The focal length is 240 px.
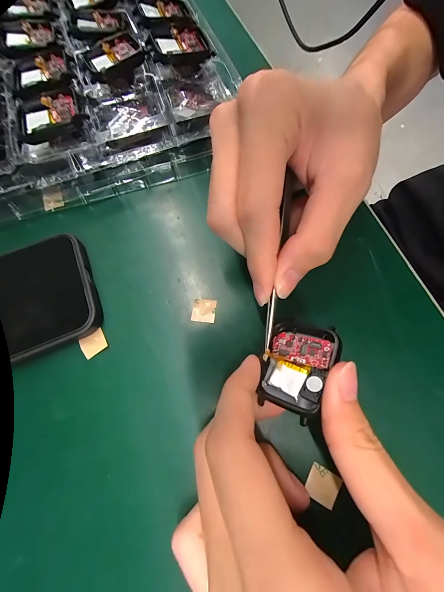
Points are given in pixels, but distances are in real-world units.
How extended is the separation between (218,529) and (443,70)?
0.42 meters

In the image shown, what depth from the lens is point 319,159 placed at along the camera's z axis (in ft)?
0.39

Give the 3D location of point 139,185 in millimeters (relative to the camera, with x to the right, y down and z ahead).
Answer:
(-66, -88, 191)

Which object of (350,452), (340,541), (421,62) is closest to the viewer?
(350,452)

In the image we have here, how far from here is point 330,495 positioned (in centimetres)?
12.0

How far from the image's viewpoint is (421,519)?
0.08m

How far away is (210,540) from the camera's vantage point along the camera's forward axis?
83mm

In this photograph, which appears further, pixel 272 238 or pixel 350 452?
pixel 272 238

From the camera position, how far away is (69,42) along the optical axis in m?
0.20

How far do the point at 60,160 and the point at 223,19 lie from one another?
0.42 m

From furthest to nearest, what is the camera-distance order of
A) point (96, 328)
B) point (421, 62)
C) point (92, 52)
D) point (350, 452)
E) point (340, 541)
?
point (421, 62) → point (92, 52) → point (96, 328) → point (340, 541) → point (350, 452)

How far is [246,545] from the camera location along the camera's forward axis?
6.6cm

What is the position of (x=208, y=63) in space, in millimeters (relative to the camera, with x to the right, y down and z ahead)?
(-11, -185, 191)

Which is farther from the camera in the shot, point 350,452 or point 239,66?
point 239,66

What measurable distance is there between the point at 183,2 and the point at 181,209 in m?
0.19

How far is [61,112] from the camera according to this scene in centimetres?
16.2

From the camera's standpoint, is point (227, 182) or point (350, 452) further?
point (227, 182)

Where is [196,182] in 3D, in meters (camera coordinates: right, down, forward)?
(-0.021, -0.096, 0.201)

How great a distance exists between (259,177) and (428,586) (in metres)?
0.15

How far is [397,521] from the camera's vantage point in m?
0.08

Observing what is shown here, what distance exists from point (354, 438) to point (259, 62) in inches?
28.91

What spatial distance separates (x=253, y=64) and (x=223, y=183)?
24.25 inches

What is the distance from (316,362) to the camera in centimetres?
11.8
